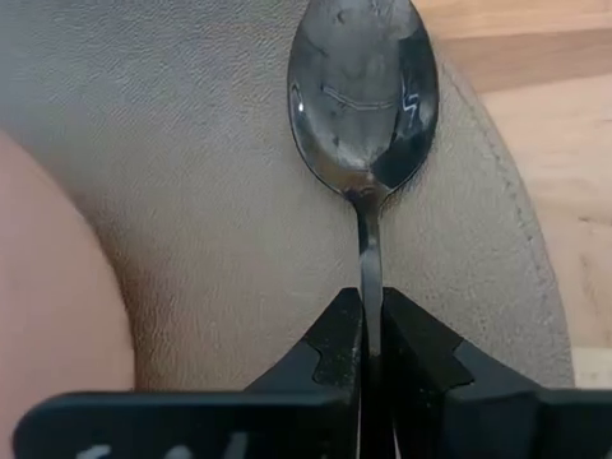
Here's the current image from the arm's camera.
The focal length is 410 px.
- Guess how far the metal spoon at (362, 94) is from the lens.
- It's roughly 11.0 cm from the lens.
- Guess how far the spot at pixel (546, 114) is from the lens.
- It's roughly 12.0 cm from the lens.
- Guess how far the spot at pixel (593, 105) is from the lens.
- It's roughly 11.8 cm from the lens.
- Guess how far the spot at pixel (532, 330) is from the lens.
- It's roughly 11.4 cm from the lens.
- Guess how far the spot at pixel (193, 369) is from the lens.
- It's roughly 13.0 cm from the lens.
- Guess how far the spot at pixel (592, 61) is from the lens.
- It's roughly 12.0 cm from the lens.
